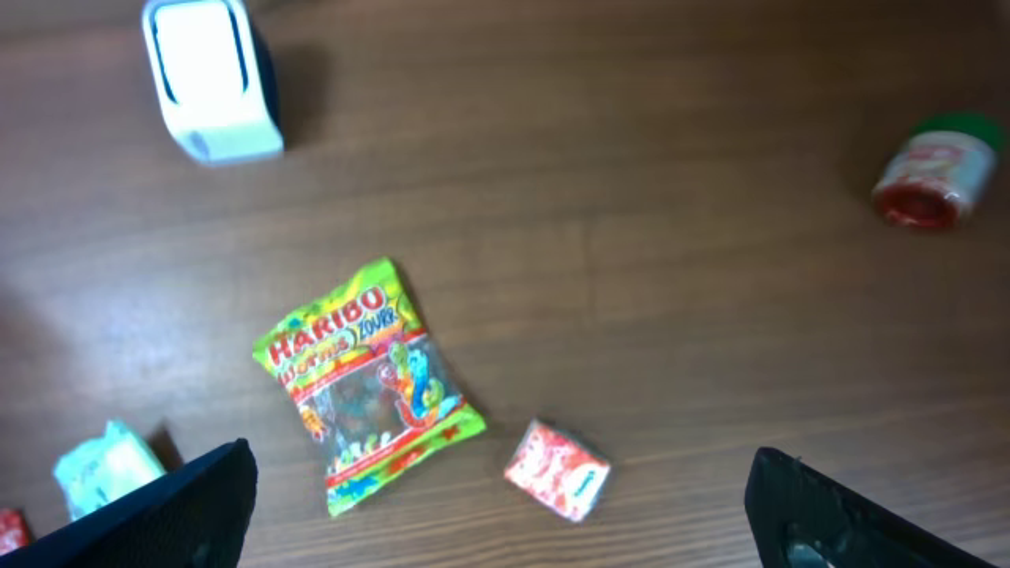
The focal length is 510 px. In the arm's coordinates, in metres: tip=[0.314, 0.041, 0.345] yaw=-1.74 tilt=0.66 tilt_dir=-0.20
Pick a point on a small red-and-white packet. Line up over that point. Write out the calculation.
Small red-and-white packet: pixel (556, 470)
Where the gripper would land: (492, 416)
Gap right in the picture ~ 0.052 m
Gap up in the picture ~ -0.042 m
Picture right, in the arm's axes = (cos(yaw), sin(yaw)) = (cos(-1.74), sin(-1.74)) = (-0.168, -0.986)
Picture up, in the arm's axes = (-sin(yaw), cos(yaw)) = (0.986, -0.168)
Move = gap right * picture right + gap up * picture up = 0.052 * (-0.168, -0.986) + (-0.042) * (0.986, -0.168) = (-0.050, -0.044) m
Target = tip + move = (0.314, 0.041) + (-0.050, -0.044) = (0.264, -0.003) m
Distance to move = sqrt((-0.050)**2 + (-0.044)**2) = 0.067 m
Lined up already (within 0.02 m)? 0.067 >= 0.02, so no
